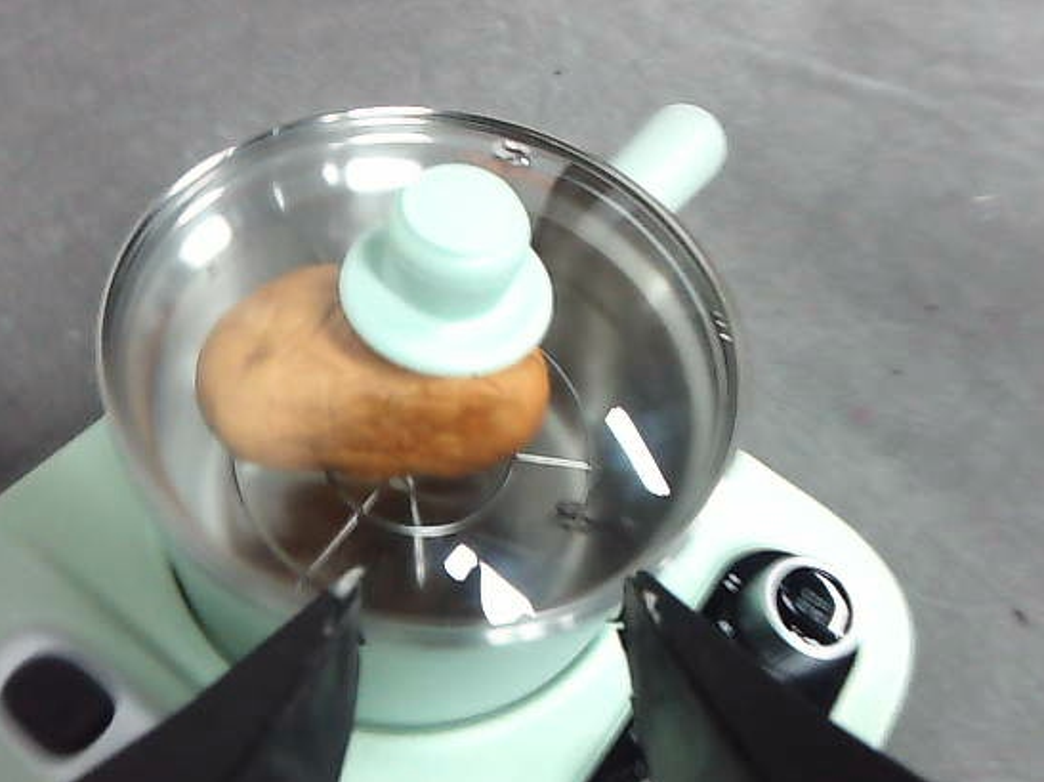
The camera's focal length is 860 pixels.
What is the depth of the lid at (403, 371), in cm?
20.9
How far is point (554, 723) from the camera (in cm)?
26.0
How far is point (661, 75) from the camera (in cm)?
52.4
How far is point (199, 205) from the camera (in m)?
0.225
